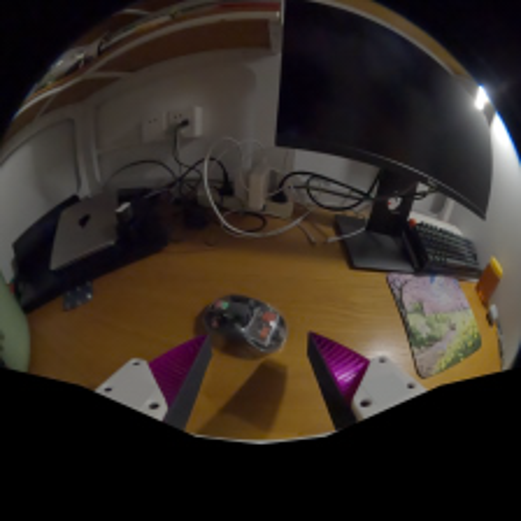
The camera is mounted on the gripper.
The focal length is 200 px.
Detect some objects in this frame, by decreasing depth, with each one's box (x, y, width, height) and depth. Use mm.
1. white wall socket: [142, 114, 23, 28]; 404 mm
2. white wall socket: [167, 107, 35, 30]; 391 mm
3. transparent computer mouse: [205, 295, 83, 59]; 214 mm

